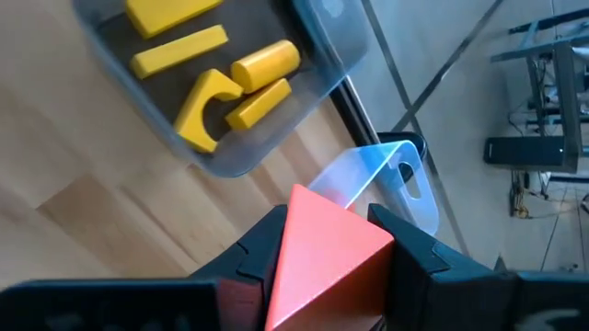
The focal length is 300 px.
(1) Not the pixel distance, the real one: how far is the dark grey plastic bin at (217, 112) from the red wedge-shaped block at (321, 262) in cm? Digits only.
Solution: 22.8
(2) Measure the point at (55, 26) to the point at (109, 277), straight line. (Unit: cm) Digits only.
Solution: 18.3
(3) For this image, determine the depth of the dark grey plastic bin at (217, 112). (Unit: cm) Digits only.
Solution: 27.0
